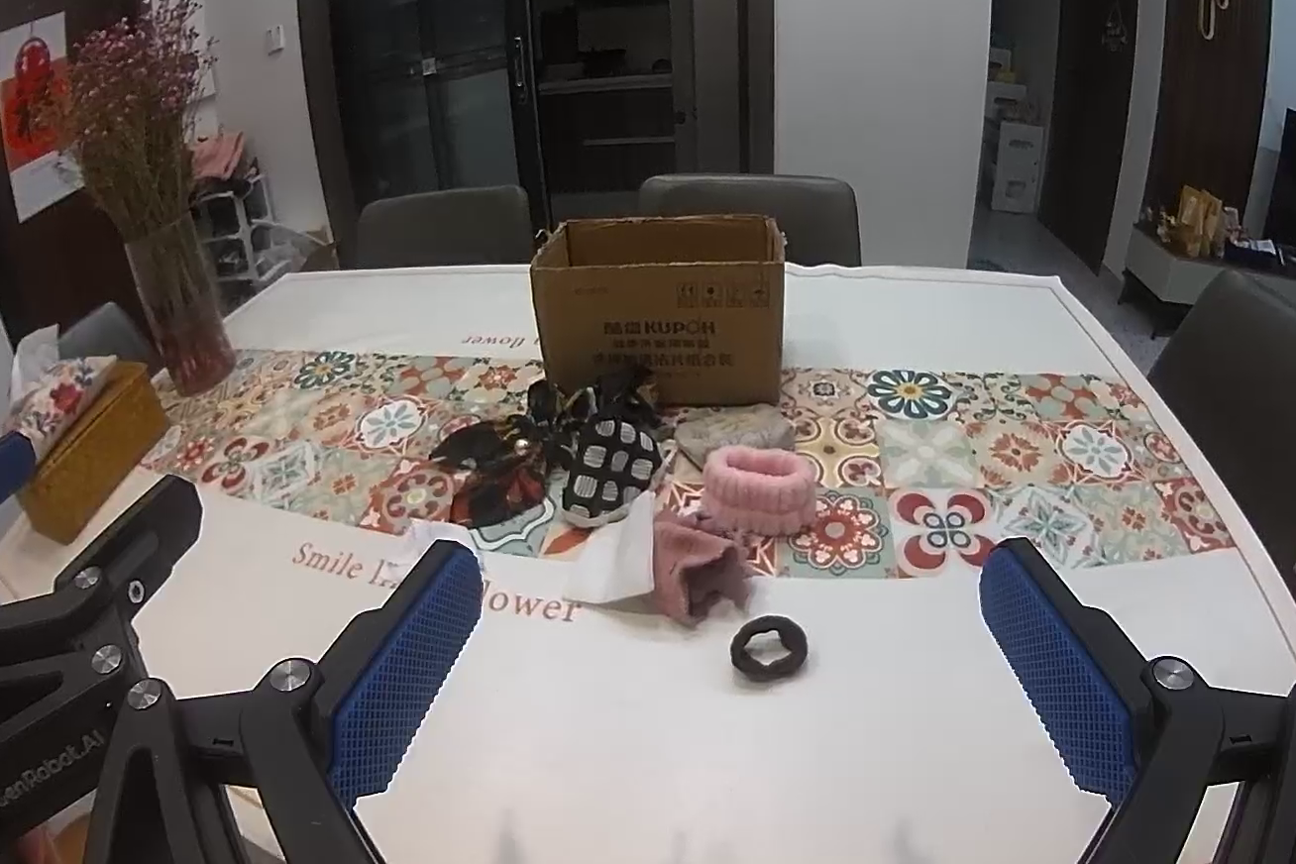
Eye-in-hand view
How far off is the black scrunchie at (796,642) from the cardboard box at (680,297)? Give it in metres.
0.309 m.

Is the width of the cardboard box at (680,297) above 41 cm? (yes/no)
No.

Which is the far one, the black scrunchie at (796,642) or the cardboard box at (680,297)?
The cardboard box.

